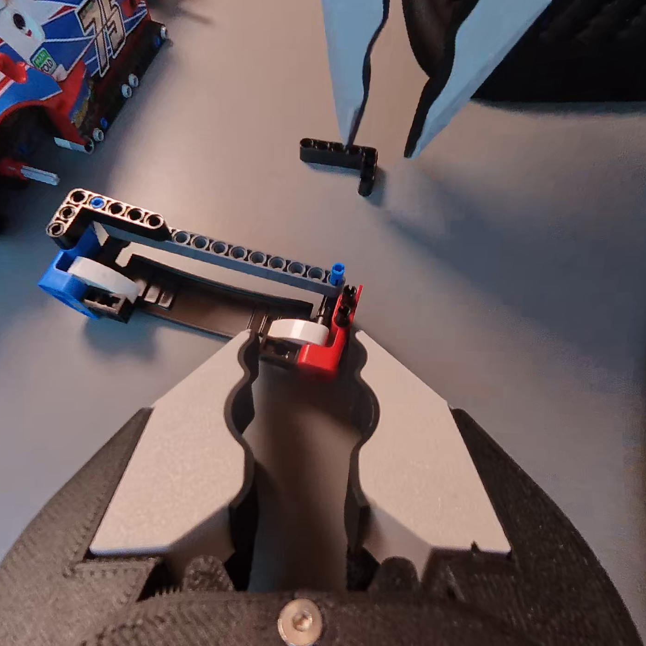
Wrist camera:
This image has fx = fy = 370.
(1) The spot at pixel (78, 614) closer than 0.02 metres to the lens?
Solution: No
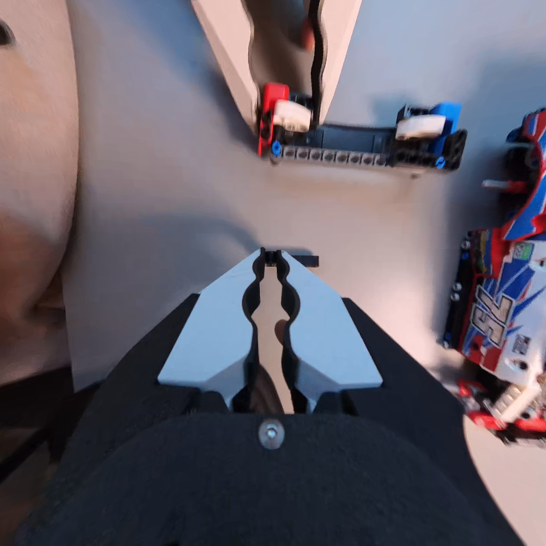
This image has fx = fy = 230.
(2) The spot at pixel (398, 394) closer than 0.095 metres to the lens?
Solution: Yes
